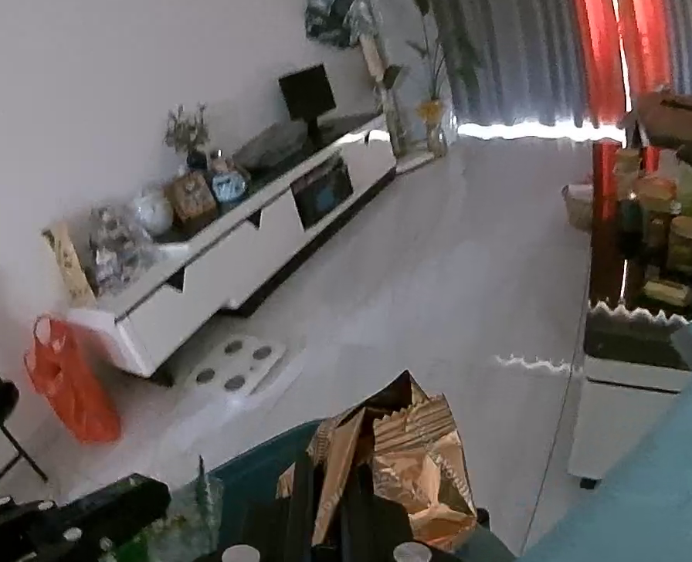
I need to know if the brown wrapper near [417, 472] is closer than 0.043 metres to the camera. Format: JSON
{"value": false}
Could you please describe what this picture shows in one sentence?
A gripper holds a shiny, copper-coloured wrapper in a room with a long white cabinet, a pale floor, a red bag and grey and red curtains.
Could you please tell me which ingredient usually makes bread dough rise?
Yeast
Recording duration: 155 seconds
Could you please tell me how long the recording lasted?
155 seconds
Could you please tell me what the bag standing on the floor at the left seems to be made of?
Thin plastic
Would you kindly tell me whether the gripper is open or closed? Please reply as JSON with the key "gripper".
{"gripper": "closed"}
Give the depth of the surface at [500, 158] relative to the camera. Use m. Format: JSON
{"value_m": 2.95}
How far does the surface at [344, 68] lie from the point of view of this shot (m)? Format: JSON
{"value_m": 3.01}
